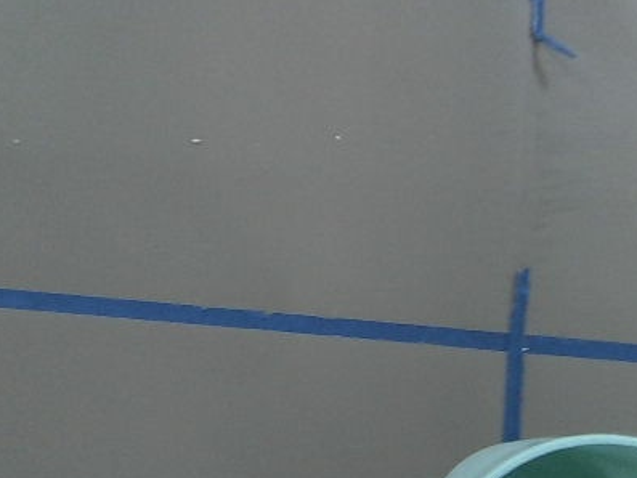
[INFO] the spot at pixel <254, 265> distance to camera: 39.8 cm
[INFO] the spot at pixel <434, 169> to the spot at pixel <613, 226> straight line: 10.4 cm
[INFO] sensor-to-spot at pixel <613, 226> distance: 40.0 cm
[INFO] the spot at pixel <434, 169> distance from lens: 40.7 cm
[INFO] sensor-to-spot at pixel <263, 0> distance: 42.5 cm
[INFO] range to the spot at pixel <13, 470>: 38.1 cm
